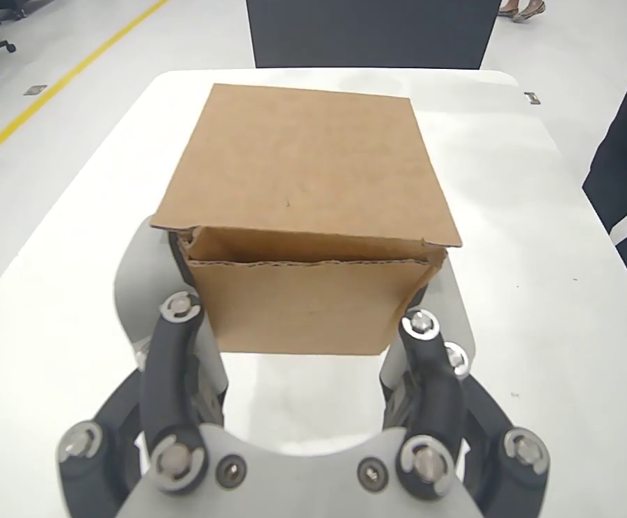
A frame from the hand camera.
The straight-line distance between the spot at pixel 12,196 and the carton at 305,195 is 185.6 centimeters.
The camera's distance to the carton at 305,195 comes out to 9.3 centimeters.
The range from the camera to the spot at pixel 61,354 is 26.6 centimeters.
In the real scene, the spot at pixel 61,354 and the spot at pixel 40,76 are separated by 282.7 centimeters, point to point.
The distance from the camera to the spot at pixel 155,260 is 8.9 centimeters.
The spot at pixel 48,480 is at a depth of 21.3 centimeters.
The camera sees the spot at pixel 12,196 at a depth of 136.0 centimeters.
The spot at pixel 390,223 appears at a camera distance of 9.0 centimeters.
